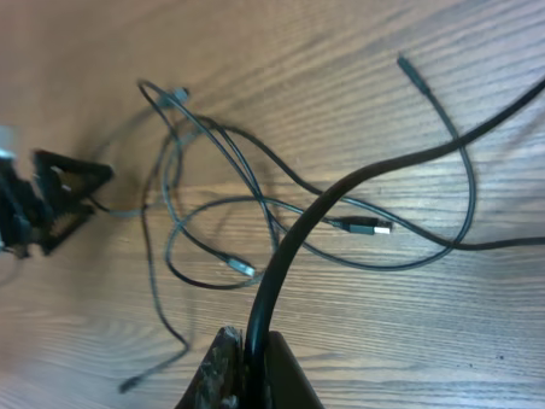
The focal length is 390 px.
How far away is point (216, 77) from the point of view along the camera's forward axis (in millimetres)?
406

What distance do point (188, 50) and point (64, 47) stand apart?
24.1 cm

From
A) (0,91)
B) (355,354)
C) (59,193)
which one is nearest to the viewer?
(355,354)

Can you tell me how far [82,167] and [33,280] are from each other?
333 mm

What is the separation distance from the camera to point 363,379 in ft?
1.122

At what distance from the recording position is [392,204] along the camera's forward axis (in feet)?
1.054

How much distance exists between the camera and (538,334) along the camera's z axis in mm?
275

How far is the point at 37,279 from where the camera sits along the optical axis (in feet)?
2.006

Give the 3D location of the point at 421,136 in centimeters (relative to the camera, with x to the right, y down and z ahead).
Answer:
(11.6, -5.3, 30.7)

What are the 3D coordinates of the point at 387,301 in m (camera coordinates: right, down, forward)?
(0.096, 0.080, 0.328)

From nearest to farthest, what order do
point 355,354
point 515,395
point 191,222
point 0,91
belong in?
point 515,395, point 355,354, point 191,222, point 0,91

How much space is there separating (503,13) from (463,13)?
0.084 ft

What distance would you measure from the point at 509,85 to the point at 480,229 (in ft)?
0.340

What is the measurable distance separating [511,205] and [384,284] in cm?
11.2

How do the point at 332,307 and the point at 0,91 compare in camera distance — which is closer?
the point at 332,307

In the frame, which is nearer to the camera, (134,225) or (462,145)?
(462,145)

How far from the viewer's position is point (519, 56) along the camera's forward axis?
0.894 ft

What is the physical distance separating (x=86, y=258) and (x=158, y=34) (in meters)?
0.317

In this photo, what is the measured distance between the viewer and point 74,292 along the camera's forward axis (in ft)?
1.836

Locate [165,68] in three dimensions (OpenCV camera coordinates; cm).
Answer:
(-12.2, -15.6, 44.2)

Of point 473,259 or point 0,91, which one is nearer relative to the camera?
point 473,259

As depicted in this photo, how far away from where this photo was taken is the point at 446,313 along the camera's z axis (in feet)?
1.000

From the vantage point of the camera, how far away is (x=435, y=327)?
30.9cm
